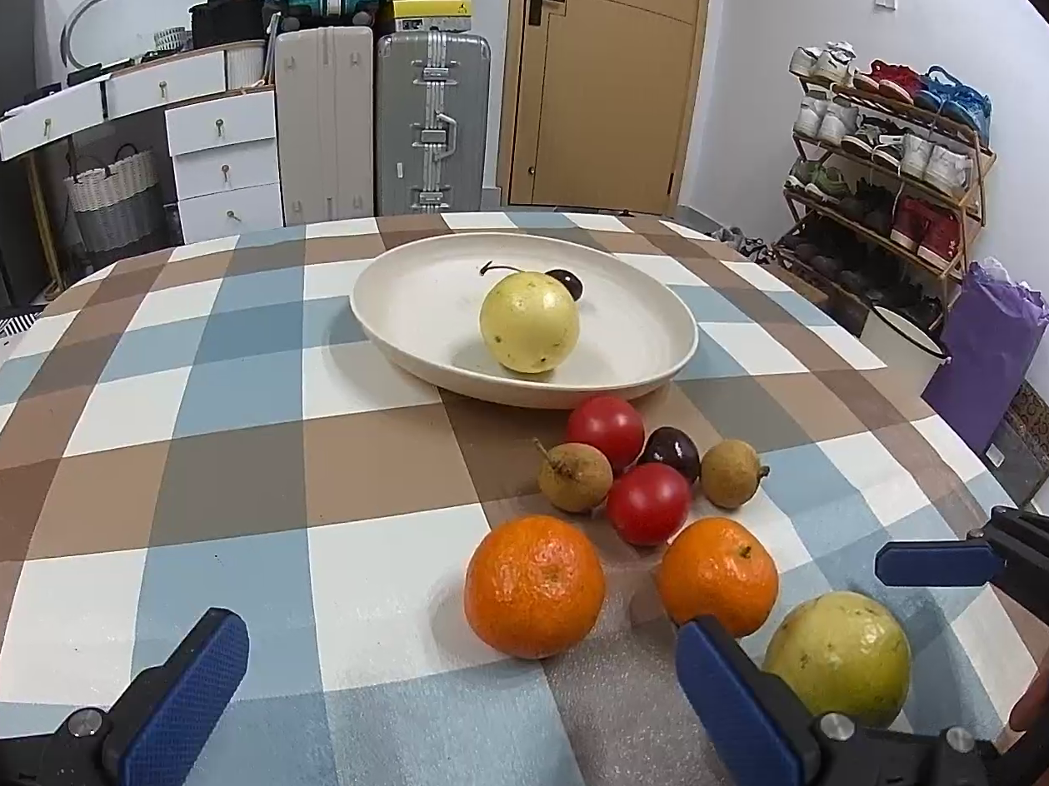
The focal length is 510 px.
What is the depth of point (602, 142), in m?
1.898
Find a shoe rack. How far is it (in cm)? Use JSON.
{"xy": [800, 211], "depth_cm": 140.2}
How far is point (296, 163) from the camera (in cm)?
133.1
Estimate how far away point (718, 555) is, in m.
0.141
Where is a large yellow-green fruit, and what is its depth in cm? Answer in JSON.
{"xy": [526, 317], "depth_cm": 22.5}
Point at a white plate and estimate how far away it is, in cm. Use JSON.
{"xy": [421, 295], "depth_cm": 31.1}
